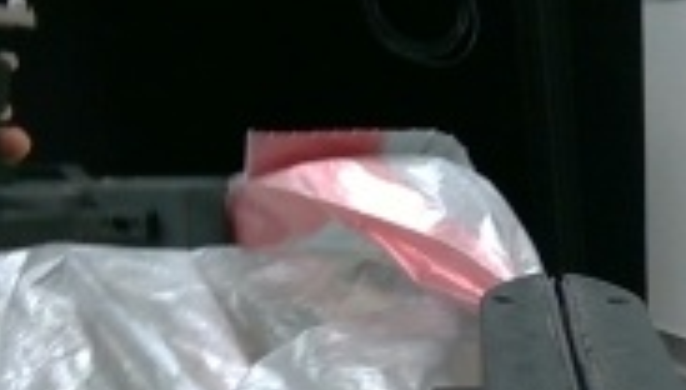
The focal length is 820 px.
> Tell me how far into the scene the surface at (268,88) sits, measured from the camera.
approximately 1.51 m
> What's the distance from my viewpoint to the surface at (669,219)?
approximately 1.80 m
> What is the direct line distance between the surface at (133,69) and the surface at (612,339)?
approximately 1.37 m
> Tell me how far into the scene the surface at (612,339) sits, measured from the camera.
approximately 0.09 m
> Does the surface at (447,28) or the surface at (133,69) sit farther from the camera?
the surface at (447,28)
